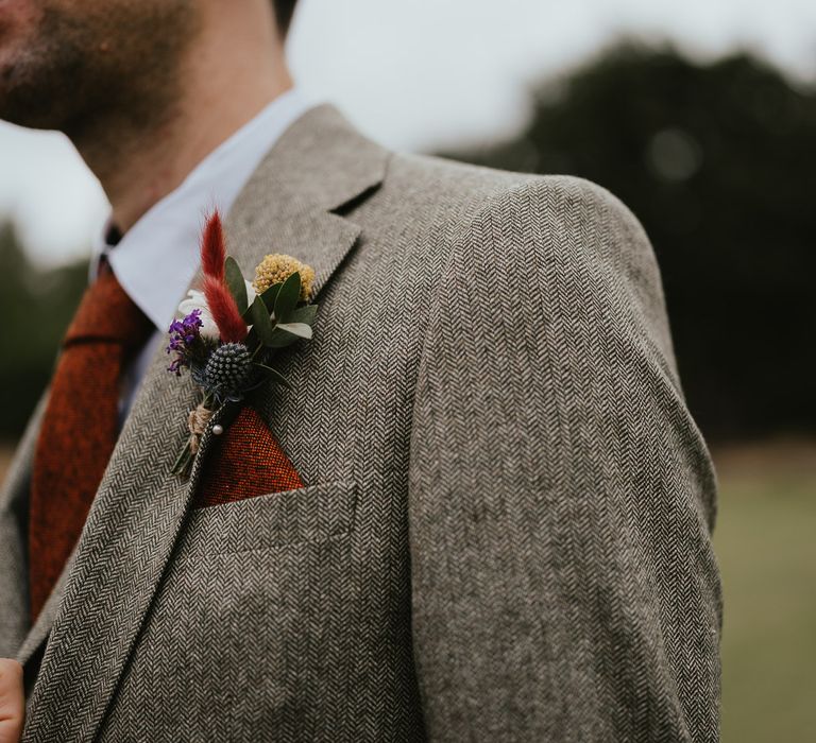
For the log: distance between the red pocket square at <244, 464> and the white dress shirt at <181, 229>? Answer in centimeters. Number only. 18.4
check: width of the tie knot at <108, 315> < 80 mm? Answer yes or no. Yes.
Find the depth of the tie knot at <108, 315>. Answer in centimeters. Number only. 74.8
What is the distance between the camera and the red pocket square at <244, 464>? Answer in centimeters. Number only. 60.9
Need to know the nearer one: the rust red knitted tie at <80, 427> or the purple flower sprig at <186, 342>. purple flower sprig
